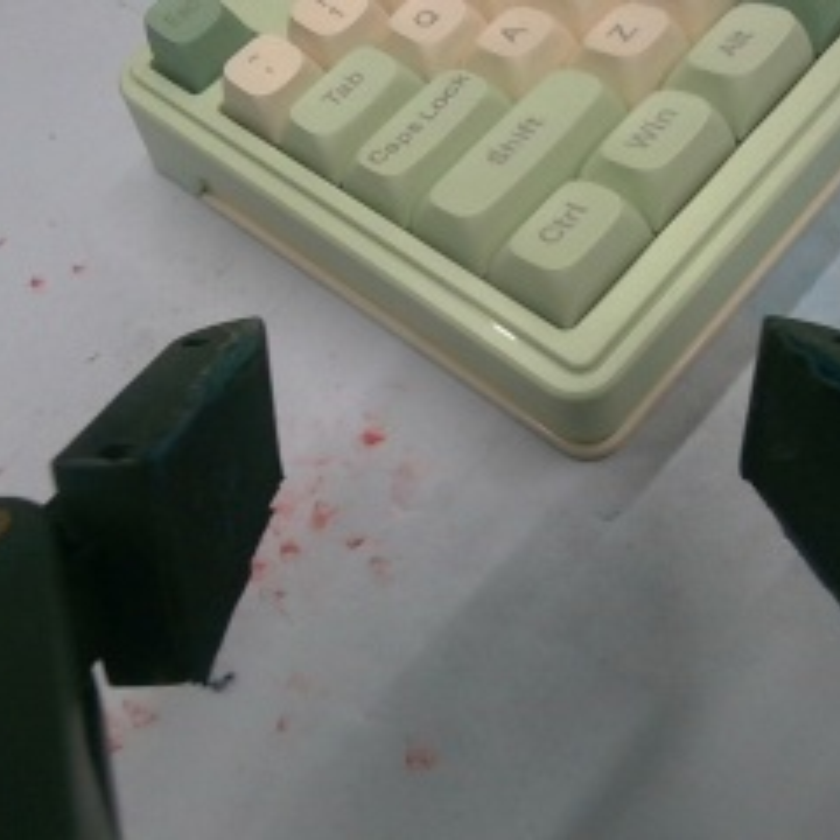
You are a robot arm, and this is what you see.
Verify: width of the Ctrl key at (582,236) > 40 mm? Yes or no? no
